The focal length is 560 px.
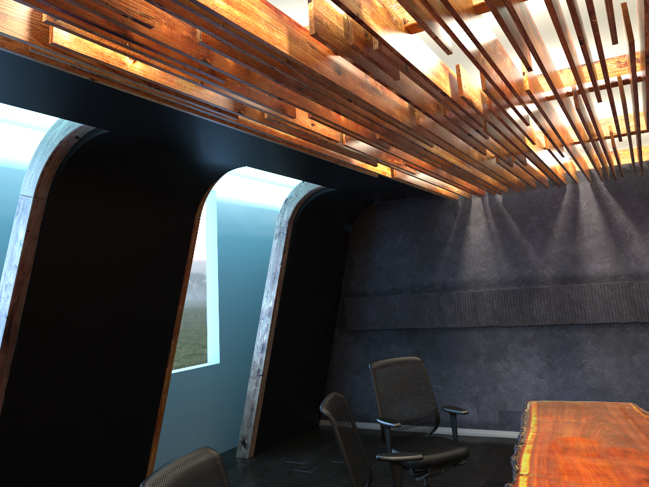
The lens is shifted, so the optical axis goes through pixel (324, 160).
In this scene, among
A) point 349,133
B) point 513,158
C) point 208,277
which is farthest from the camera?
point 208,277

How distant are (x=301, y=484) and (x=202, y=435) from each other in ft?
5.37

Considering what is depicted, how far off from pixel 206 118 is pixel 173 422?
445cm

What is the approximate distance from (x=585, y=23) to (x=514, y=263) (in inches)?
153

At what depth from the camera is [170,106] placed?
312 centimetres

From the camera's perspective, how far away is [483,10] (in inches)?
103

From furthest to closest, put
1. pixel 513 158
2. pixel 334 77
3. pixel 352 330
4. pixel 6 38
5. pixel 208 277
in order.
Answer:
pixel 352 330 > pixel 208 277 > pixel 513 158 > pixel 334 77 > pixel 6 38

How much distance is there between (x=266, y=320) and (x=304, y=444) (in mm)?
1709

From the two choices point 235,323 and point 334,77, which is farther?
point 235,323

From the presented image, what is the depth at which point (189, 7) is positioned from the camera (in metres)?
2.09

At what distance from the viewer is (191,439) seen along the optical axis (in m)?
6.47

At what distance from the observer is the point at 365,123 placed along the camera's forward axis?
371 cm

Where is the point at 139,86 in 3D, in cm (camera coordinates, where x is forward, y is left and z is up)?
(284, 95, 38)

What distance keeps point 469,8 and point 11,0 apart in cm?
192

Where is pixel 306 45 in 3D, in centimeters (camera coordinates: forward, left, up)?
(271, 9, 56)

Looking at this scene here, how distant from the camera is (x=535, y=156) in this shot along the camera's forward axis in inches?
198

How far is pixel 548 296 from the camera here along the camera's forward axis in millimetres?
6720

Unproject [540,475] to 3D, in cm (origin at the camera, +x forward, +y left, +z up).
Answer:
(298, -116, -169)

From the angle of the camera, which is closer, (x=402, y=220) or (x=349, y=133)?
(x=349, y=133)

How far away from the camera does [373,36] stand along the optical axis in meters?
2.41

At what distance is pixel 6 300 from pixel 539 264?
571 cm

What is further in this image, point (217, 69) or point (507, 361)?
point (507, 361)

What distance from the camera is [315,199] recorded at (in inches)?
271
